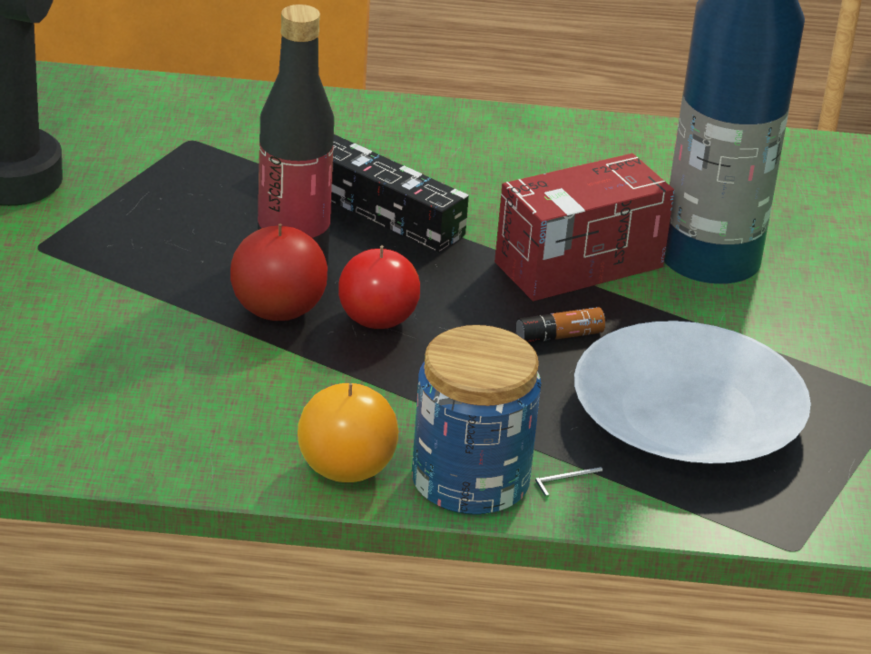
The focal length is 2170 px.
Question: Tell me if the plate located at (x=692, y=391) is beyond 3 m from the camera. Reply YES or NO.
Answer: NO

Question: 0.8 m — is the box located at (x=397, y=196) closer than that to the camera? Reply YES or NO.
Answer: NO

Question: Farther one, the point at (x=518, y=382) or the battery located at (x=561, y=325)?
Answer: the battery located at (x=561, y=325)

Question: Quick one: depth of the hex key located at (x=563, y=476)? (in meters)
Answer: 1.61 m

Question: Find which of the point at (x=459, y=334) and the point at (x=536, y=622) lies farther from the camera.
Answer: the point at (x=536, y=622)

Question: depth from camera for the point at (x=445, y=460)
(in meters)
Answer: 1.54 m

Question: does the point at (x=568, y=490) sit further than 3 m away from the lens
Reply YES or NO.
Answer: NO

